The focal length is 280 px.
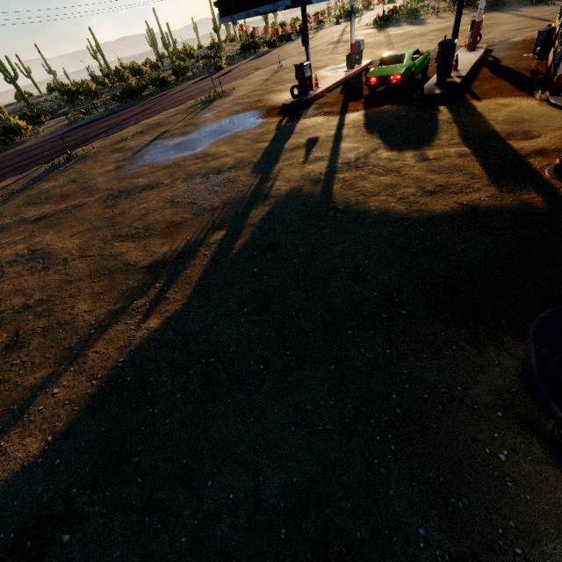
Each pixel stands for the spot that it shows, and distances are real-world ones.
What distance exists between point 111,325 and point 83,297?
1.52 meters

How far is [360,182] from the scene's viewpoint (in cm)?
794

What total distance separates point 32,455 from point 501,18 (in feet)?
132

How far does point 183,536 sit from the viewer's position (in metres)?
3.07

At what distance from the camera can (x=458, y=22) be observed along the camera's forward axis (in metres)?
12.0

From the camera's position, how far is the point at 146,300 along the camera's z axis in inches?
239

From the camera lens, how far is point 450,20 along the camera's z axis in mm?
29500

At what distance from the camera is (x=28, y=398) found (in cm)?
482

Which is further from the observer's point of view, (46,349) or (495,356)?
(46,349)

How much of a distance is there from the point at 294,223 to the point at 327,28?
6275cm

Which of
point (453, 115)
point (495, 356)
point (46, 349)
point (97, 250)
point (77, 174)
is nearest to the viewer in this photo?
point (495, 356)

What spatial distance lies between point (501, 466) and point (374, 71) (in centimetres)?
1622

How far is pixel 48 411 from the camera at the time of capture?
14.9ft

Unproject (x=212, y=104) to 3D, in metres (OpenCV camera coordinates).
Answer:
(-4.87, -12.51, 19.86)

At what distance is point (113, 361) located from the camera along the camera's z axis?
5004 millimetres

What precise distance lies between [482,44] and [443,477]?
25.1 metres

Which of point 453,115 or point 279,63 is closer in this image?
point 453,115

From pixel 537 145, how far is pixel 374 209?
191 inches

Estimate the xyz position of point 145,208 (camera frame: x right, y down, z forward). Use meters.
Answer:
(-4.53, -2.42, 9.39)

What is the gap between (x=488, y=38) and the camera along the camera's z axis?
19875 mm

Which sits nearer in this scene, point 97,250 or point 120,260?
point 120,260

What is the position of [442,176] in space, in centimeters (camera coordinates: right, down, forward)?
(417, -272, 728)

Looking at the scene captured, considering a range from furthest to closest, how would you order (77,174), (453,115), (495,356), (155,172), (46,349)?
(77,174)
(155,172)
(453,115)
(46,349)
(495,356)
